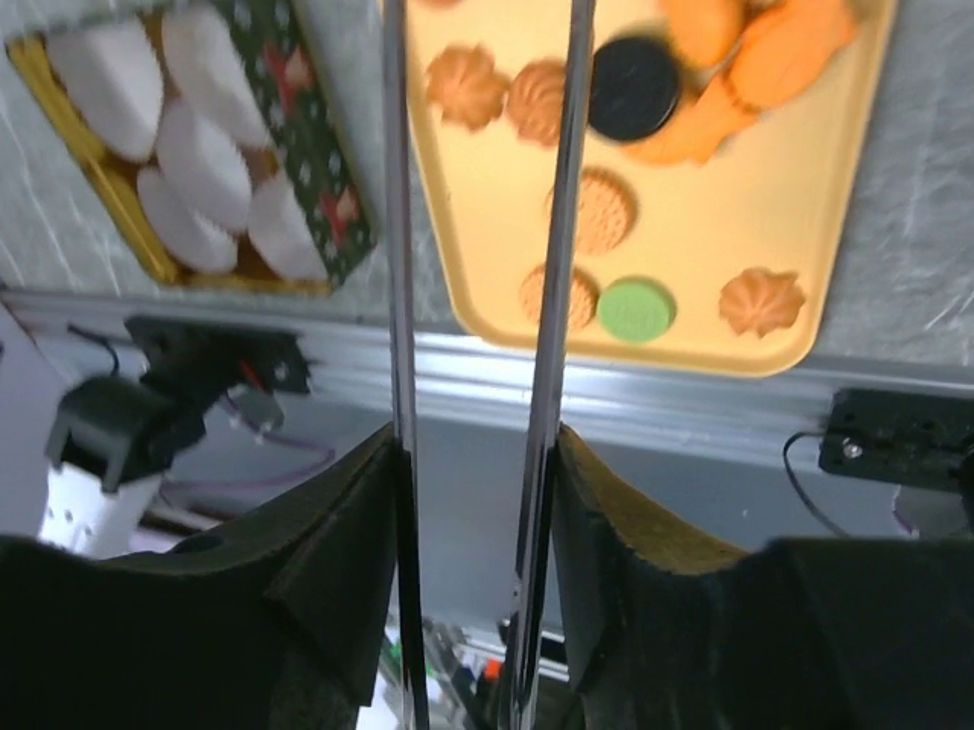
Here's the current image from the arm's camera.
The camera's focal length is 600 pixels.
Q1. Ignore everything else; how wide is the green disc at column 636, row 311 (inches)?
A1. About 1.8 in.

Q2. How far does the dark chocolate disc at column 633, row 98 lie from the point of view of this shot (inches)?
A2. About 10.6 in.

Q3. Could you estimate how far the green disc at column 636, row 311 is from the camera (inches)?
A3. About 14.2 in.

Q4. Tell me the distance from the viewpoint to the yellow tray at column 766, row 204. Use inches.
A4. About 11.8 in.

